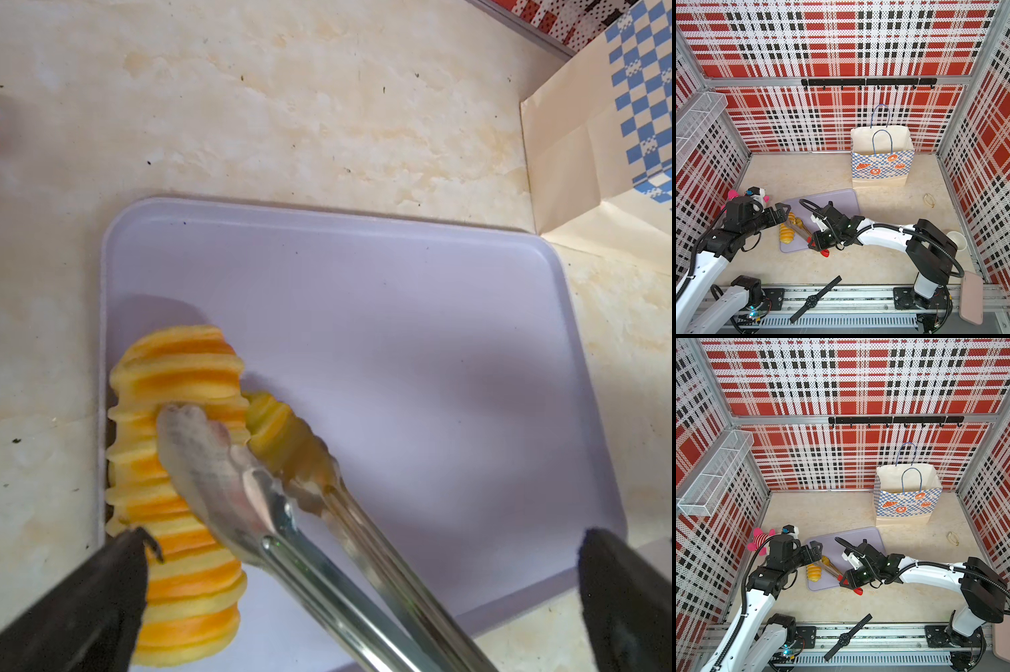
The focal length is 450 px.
Prompt: With respect to the gripper, is the lilac tray at 405,319 located on the left or on the right?
Response: right

Prompt: With respect to the gripper, is the loaf at 172,369 located on the left or on the right?
Response: left

Prompt: Measured only along the gripper's pointing direction, how far away from the fingertips is the loaf at 172,369?
Response: 12.0 cm

Prompt: Estimate depth: the lilac tray at 405,319.
Response: 34.2 cm

